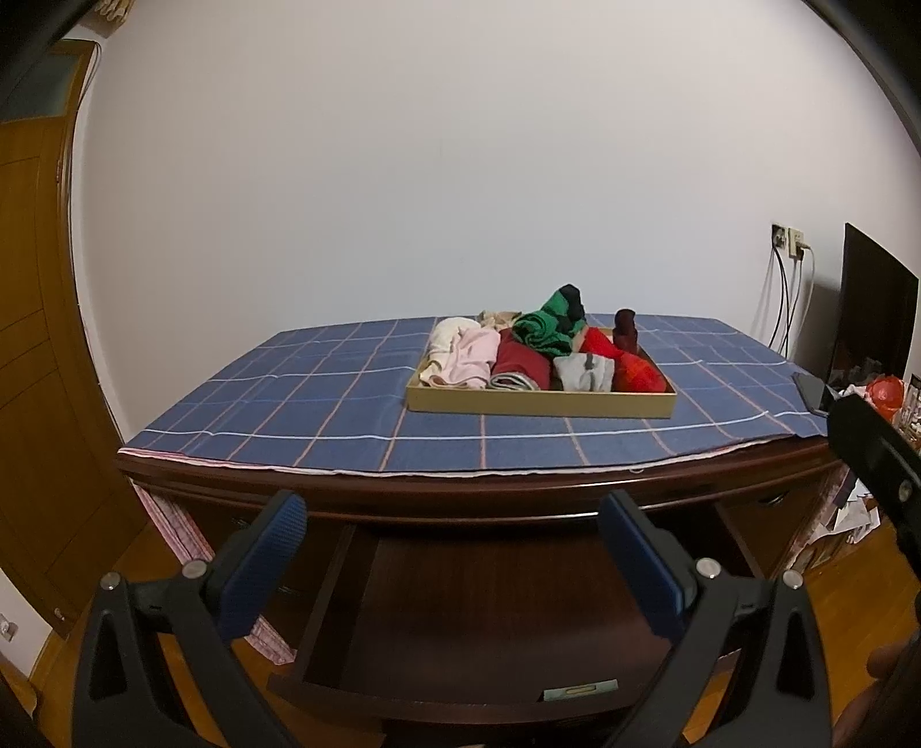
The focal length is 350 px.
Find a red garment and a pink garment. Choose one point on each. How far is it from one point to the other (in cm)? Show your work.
Red garment: at (513, 357), depth ≈ 41.5 cm
Pink garment: at (471, 357), depth ≈ 43.7 cm
Difference in the image plane ≈ 4.8 cm
Depth difference = 43.7 - 41.5 = 2.2 cm
Distance = √(difference in the image plane² + depth difference²) = √(4.8² + 2.2²) = 5.3 cm
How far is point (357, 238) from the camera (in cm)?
74.8
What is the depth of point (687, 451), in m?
0.286
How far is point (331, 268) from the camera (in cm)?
78.2
